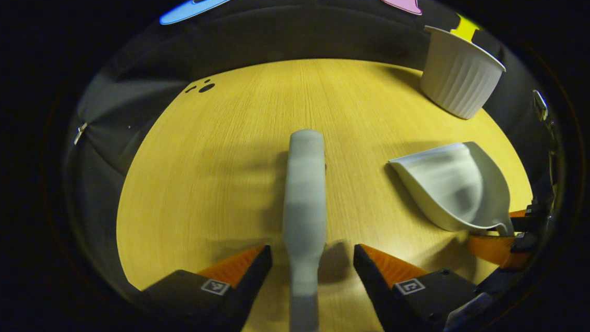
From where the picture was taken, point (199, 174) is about 23 cm away.
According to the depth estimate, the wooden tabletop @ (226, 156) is 24 cm from the camera.
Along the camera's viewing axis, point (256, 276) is 9 cm out.
